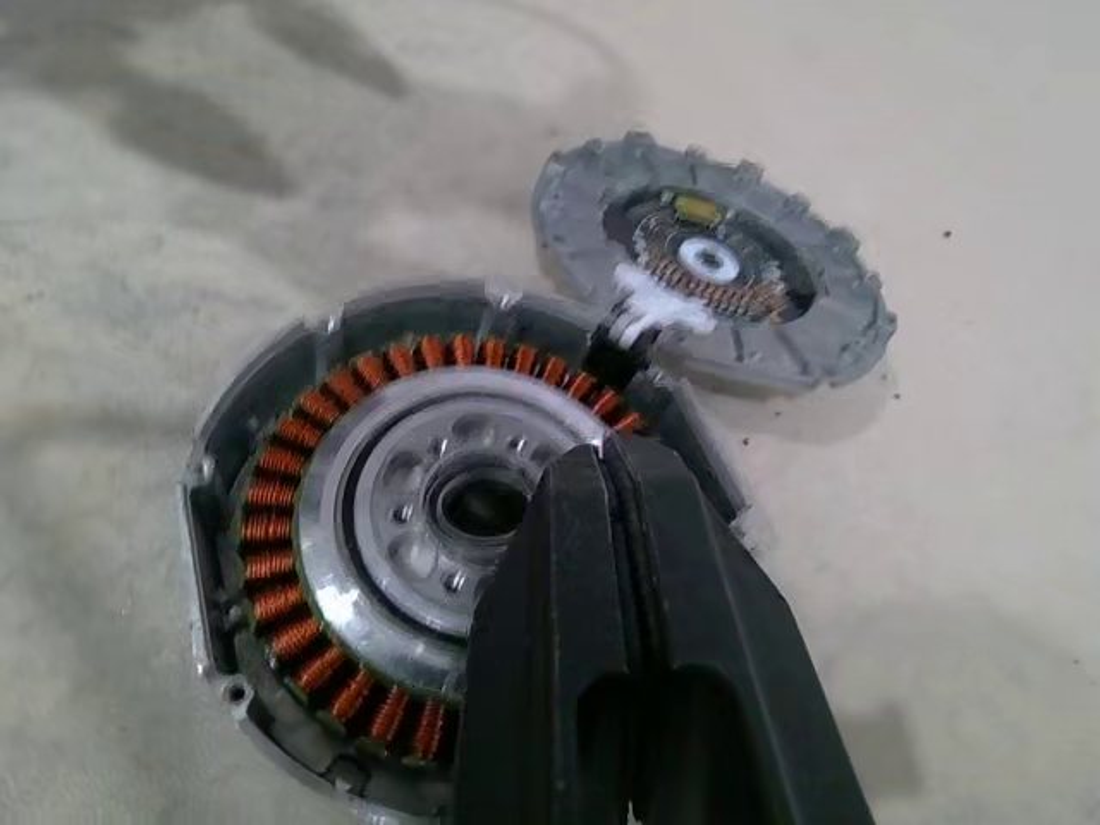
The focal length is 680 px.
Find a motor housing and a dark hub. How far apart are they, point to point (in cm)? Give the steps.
Motor housing: at (301, 518), depth ~ 10.7 cm
Dark hub: at (473, 507), depth ~ 11.7 cm
Offset in the image plane ~ 2.6 cm
Depth offset = 11.7 - 10.7 = 1.0 cm
Total distance = sqrt(offset in the image plane**2 + depth offset**2) = sqrt(2.6**2 + 1.0**2) = 2.8 cm
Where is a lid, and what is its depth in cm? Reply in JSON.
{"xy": [714, 256], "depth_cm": 17.2}
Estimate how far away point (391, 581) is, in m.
0.103
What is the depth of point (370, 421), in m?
0.119
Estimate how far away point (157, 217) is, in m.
0.163
